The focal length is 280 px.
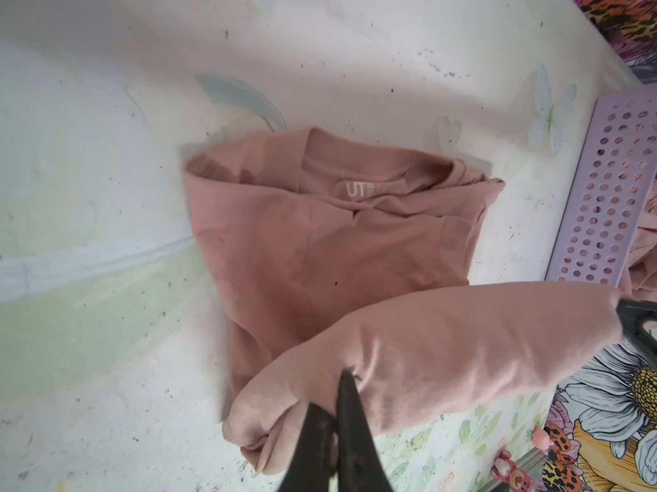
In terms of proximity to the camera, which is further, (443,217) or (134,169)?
(443,217)

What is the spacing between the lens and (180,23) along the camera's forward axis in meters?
0.142

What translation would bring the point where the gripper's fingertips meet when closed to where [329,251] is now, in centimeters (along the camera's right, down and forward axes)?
(-0.1, -4.5, 11.1)

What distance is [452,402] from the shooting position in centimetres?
13.0

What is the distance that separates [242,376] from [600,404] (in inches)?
32.33

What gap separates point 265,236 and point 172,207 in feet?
0.178

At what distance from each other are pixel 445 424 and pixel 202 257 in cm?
39.1

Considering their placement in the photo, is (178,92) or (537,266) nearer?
(178,92)

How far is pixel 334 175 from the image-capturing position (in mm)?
195

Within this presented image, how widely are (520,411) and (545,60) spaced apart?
0.546 metres

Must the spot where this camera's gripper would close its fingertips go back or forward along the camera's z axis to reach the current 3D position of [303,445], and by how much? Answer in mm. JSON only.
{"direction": "back", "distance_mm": 28}

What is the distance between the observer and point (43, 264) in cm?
14.1

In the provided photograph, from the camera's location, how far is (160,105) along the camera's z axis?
14.7 centimetres

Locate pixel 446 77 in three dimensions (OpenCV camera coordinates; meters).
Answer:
(0.103, -0.138, 0.234)

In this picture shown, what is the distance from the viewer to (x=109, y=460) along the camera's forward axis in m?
0.181

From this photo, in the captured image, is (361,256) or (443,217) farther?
(443,217)

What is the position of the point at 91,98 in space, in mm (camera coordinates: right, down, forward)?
(-113, -66, 134)

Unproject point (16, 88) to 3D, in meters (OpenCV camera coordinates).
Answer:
(-0.135, -0.064, 0.122)

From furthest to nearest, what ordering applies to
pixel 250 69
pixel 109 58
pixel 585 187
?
pixel 585 187
pixel 250 69
pixel 109 58

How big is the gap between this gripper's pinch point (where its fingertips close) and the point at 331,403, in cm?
1.6

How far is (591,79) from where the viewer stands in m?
0.356

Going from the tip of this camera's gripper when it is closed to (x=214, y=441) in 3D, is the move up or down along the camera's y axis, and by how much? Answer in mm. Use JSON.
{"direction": "down", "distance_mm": 89}

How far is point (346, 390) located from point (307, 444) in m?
0.021

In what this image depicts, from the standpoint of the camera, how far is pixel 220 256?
170 millimetres

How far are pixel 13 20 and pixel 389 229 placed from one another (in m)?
0.226

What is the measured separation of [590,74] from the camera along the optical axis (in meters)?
0.351

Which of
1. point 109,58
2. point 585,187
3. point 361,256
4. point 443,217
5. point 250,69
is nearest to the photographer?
point 109,58
